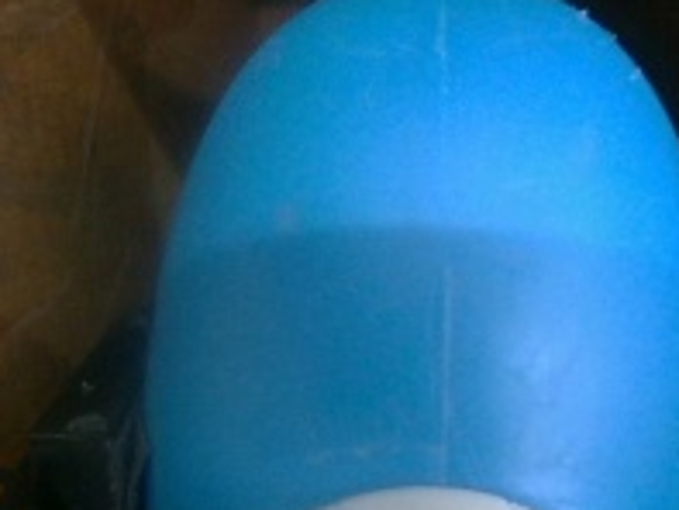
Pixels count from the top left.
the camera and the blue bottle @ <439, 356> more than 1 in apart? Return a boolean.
true
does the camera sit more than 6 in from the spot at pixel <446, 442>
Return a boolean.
false
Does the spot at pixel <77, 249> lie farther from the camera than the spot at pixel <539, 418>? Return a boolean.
true
